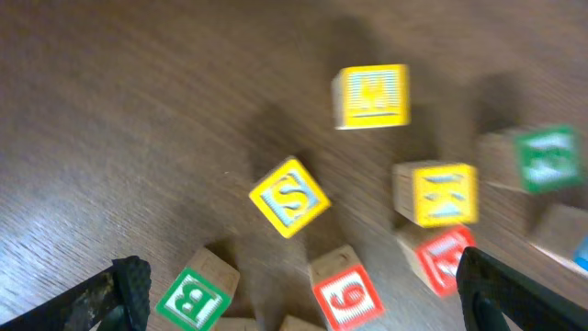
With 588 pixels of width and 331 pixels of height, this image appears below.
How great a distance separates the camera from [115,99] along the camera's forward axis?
175 mm

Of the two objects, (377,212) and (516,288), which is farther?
(377,212)

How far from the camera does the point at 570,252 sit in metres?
0.163

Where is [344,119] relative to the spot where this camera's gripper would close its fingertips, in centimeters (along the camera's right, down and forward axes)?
(2.6, -5.8, 5.7)

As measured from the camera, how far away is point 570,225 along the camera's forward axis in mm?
171

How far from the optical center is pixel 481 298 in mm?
81

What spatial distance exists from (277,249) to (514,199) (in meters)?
0.153

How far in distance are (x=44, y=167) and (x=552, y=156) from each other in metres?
0.286

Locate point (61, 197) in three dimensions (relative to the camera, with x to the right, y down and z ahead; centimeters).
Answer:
(-14.2, 1.9, 17.9)

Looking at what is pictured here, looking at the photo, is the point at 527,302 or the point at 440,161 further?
the point at 440,161

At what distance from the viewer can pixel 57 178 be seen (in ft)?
0.586

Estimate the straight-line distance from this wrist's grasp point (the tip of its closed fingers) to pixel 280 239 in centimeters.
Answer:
9.1

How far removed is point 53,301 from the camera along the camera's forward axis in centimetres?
6.5

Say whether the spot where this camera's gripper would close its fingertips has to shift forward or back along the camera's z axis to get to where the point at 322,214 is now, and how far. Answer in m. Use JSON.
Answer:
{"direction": "forward", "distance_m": 0.089}

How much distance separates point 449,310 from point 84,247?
234 millimetres

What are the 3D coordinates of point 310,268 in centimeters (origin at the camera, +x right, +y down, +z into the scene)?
(1.0, 6.1, 17.8)

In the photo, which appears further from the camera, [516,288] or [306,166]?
[306,166]

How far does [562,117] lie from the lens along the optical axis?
182 mm

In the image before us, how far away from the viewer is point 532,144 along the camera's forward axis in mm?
153

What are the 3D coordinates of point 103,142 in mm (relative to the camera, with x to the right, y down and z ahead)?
(-115, -14, 177)

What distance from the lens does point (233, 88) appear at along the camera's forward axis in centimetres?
17.6

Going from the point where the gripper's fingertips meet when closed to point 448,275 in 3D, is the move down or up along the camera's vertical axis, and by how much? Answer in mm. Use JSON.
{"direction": "down", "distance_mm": 24}

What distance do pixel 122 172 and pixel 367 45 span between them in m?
0.165

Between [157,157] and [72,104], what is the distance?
5.9 cm

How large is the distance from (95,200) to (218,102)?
0.096 metres
